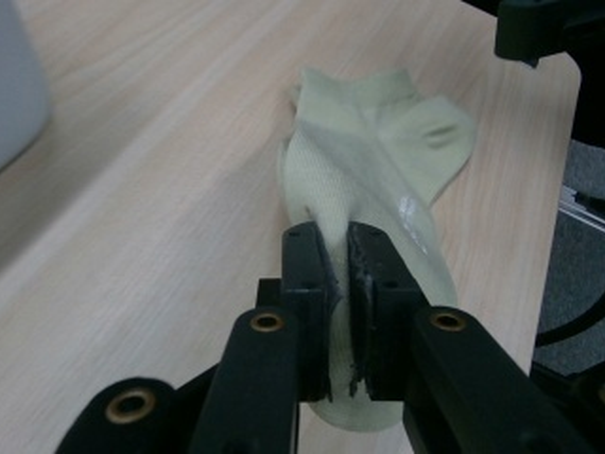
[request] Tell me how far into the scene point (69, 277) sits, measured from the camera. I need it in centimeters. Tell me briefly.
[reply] Along the camera's viewing axis, point (69, 277) is 15.6 cm out.
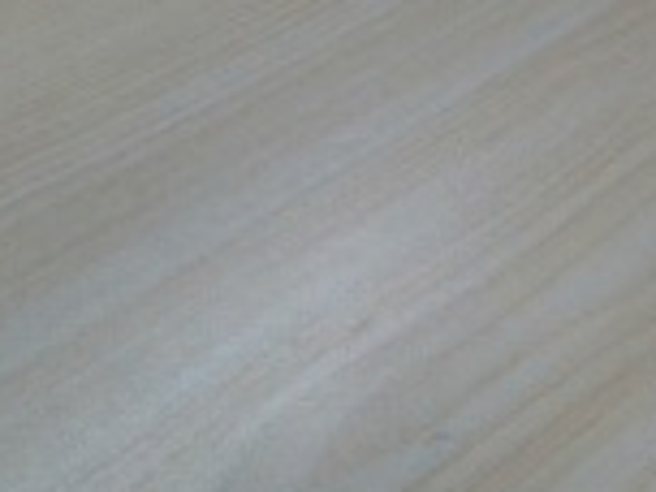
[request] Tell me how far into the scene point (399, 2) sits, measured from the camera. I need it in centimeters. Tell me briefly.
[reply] Along the camera's viewing axis, point (399, 2) is 23.9 cm out.
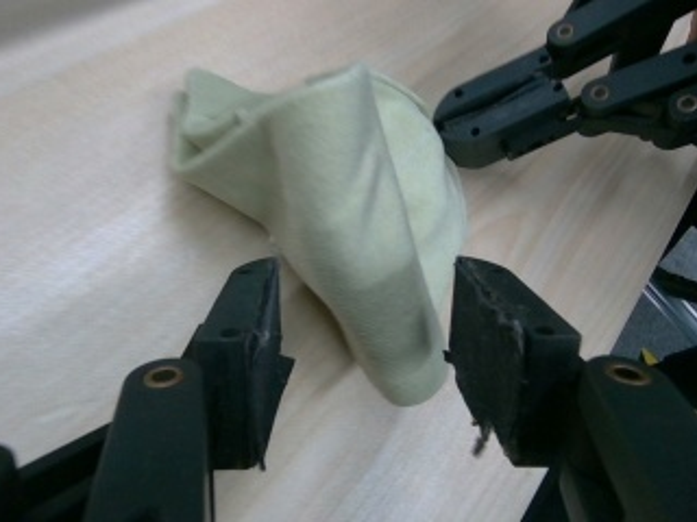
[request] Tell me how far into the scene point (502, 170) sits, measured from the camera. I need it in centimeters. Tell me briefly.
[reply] Along the camera's viewing axis, point (502, 170) is 19.6 cm out.
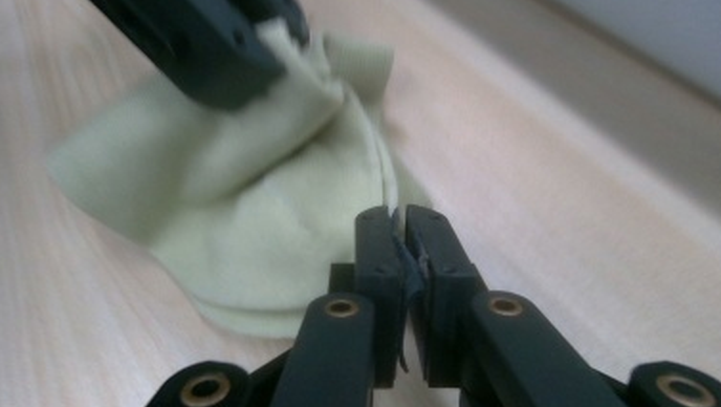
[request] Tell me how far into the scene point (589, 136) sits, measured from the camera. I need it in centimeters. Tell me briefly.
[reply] Along the camera's viewing axis, point (589, 136) is 13.5 cm out.
